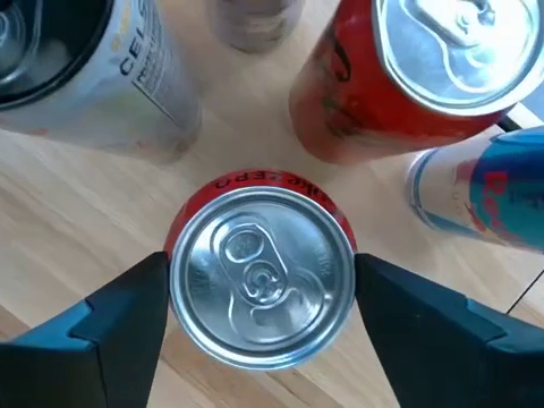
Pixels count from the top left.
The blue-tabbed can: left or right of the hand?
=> right
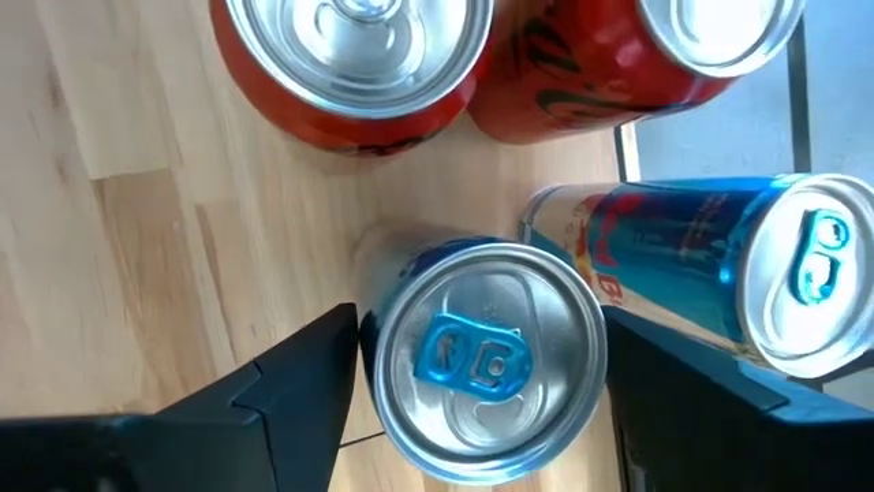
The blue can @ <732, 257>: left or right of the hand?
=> right
